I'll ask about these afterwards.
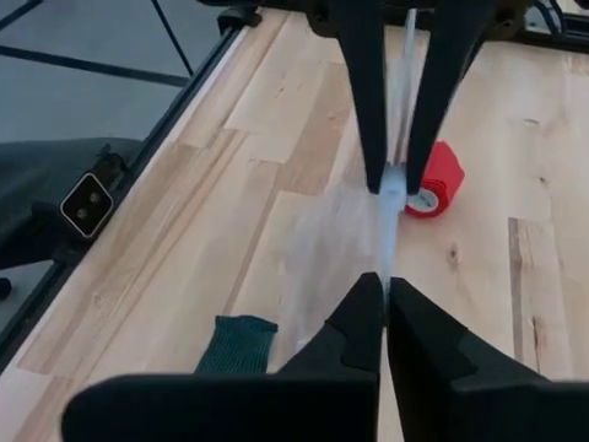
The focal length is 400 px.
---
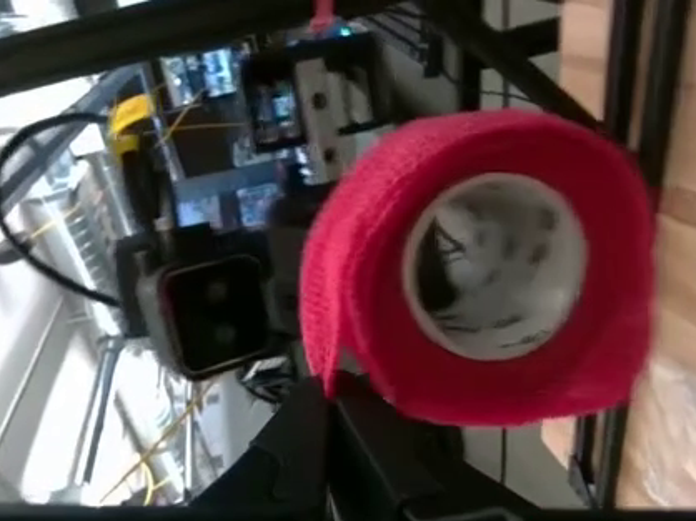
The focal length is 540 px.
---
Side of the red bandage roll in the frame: right.
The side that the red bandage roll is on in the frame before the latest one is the right.
